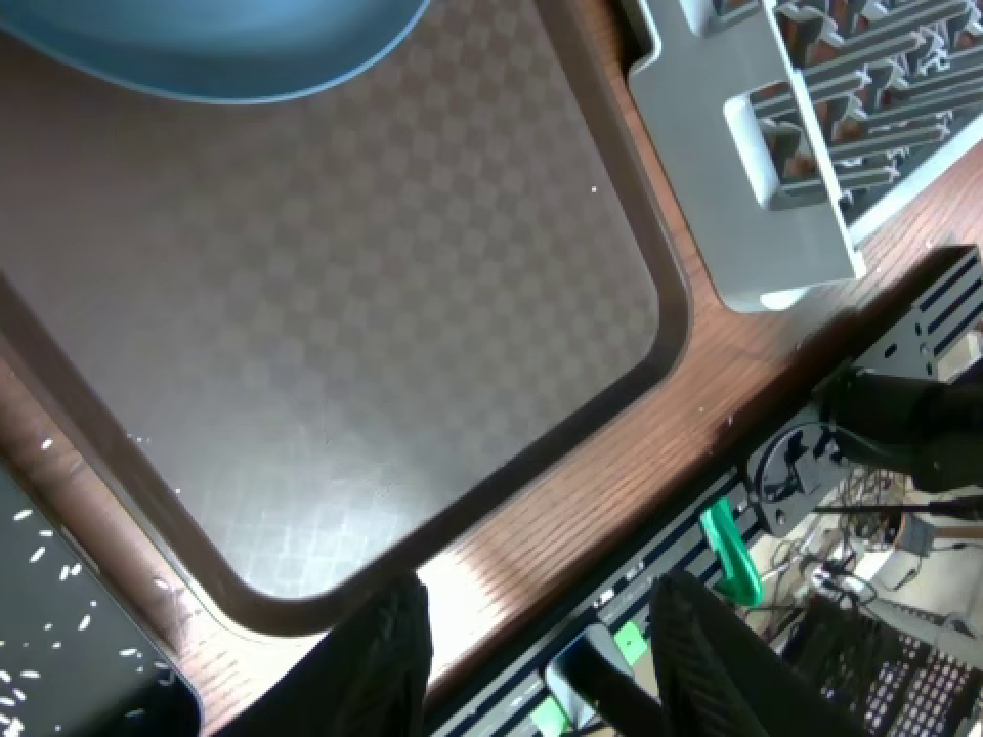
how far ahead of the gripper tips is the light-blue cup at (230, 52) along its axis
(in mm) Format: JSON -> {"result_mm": 237}
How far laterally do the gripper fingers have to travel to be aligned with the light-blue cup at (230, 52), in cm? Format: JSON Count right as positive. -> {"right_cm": -12.7}
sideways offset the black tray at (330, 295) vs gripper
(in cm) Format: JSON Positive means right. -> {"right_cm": -9.4}
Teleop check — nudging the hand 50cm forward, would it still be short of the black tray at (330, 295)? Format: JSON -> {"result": false}
